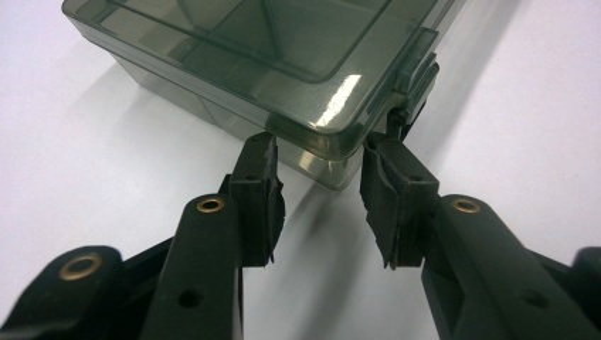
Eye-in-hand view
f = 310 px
Prompt: What's the depth to the latch at x=417, y=75, in centimeters?
Response: 9 centimeters.

Prompt: Tell me the distance from the viewpoint to the box at x=234, y=48. Use centimeters.
Response: 9 centimeters.

Prompt: How far from the latch at x=417, y=75 is the box at x=234, y=48, in centimeters?
Response: 6 centimeters.

Prompt: How far is the surface at x=338, y=308 from me, looking through this camera, in centimeters?
Response: 10 centimeters.

Prompt: Need depth of the surface at x=418, y=276 from the camera. Use centimeters.
Response: 10 centimeters.

Prompt: Say the depth of the surface at x=349, y=187. Use centimeters.
Response: 12 centimeters.

